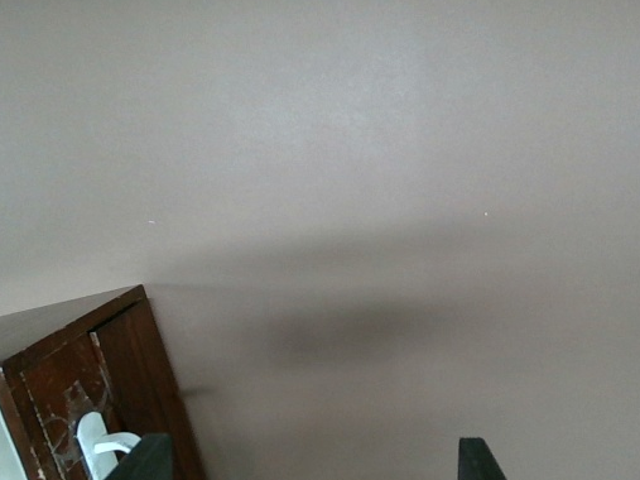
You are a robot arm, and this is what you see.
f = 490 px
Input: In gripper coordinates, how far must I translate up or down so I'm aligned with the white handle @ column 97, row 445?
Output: down: 110 millimeters
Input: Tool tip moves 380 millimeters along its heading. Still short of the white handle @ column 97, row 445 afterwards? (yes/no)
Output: no
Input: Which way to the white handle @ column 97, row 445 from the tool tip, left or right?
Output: left
